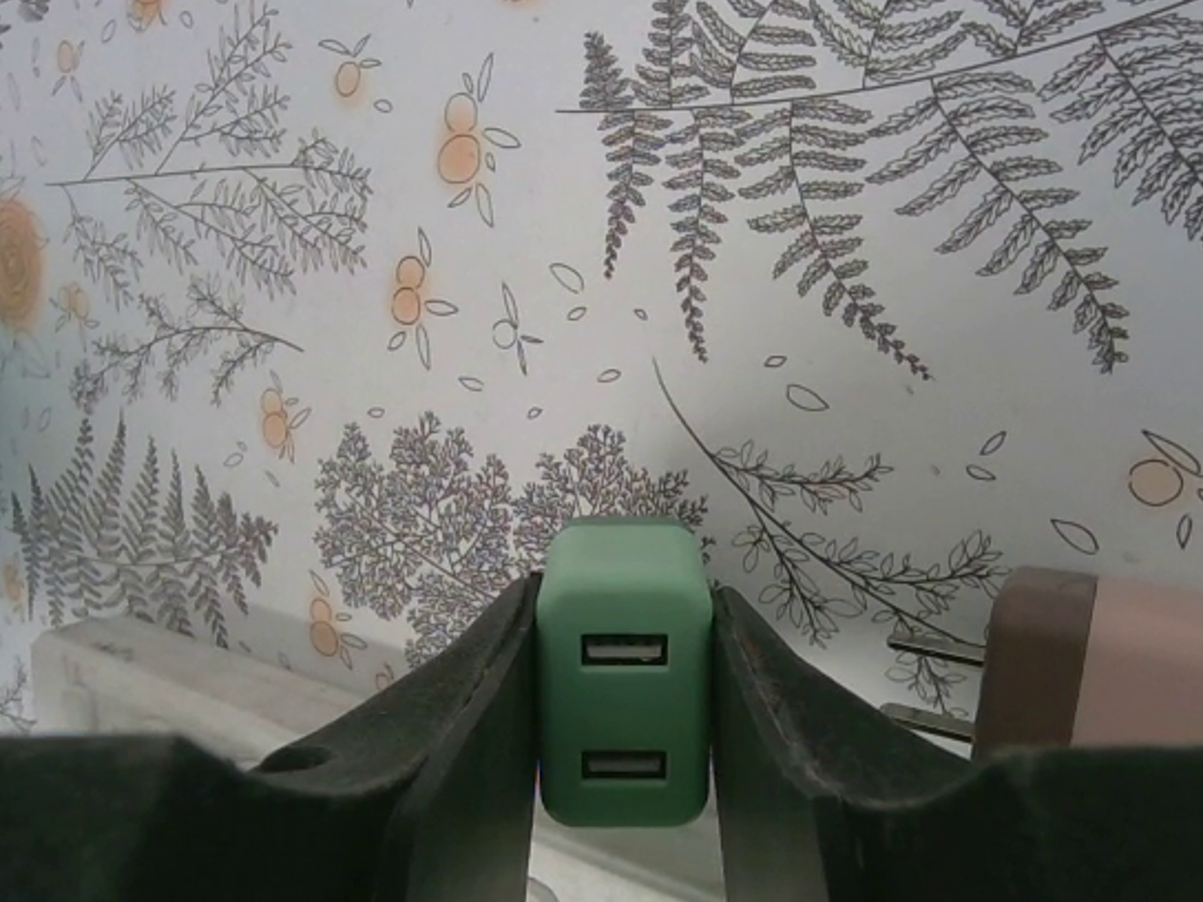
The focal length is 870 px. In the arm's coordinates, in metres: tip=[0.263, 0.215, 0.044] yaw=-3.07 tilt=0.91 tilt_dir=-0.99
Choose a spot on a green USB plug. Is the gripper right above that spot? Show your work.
Green USB plug: at (626, 670)
Going straight down, the gripper lands at: (715, 574)
Offset right in the picture ≈ 0.014 m (measured parallel to the ground, though from here the point appears left of the landing spot)
Offset up in the picture ≈ -0.003 m
Picture right, in the arm's axes = (cos(yaw), sin(yaw)) = (cos(-3.07), sin(-3.07)) = (-0.997, -0.072)
Picture up, in the arm's axes = (-sin(yaw), cos(yaw)) = (0.072, -0.997)
Move = offset right × picture right + offset up × picture up = 0.014 × (-0.997, -0.072) + (-0.003) × (0.072, -0.997) = (-0.014, 0.002) m
Goal = tip + move = (0.263, 0.215) + (-0.014, 0.002) = (0.249, 0.217) m
Distance to move = √((-0.014)² + 0.002²) = 0.014 m
Lined up (within 0.02 m)? 0.014 < 0.02, so yes
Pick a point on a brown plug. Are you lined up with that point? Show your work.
Brown plug: at (1097, 664)
Going straight down, the gripper lands at: (715, 574)
Offset right in the picture ≈ 0.071 m
Offset up in the picture ≈ 0.000 m
Picture right, in the arm's axes = (cos(yaw), sin(yaw)) = (cos(-3.07), sin(-3.07)) = (-0.997, -0.072)
Picture up, in the arm's axes = (-sin(yaw), cos(yaw)) = (0.072, -0.997)
Move = offset right × picture right + offset up × picture up = 0.071 × (-0.997, -0.072) + 0.000 × (0.072, -0.997) = (-0.071, -0.005) m
Goal = tip + move = (0.263, 0.215) + (-0.071, -0.005) = (0.192, 0.210) m
Distance to move = √((-0.071)² + (-0.005)²) = 0.071 m
Lined up (within 0.02 m)? 0.071 ≥ 0.02, so no
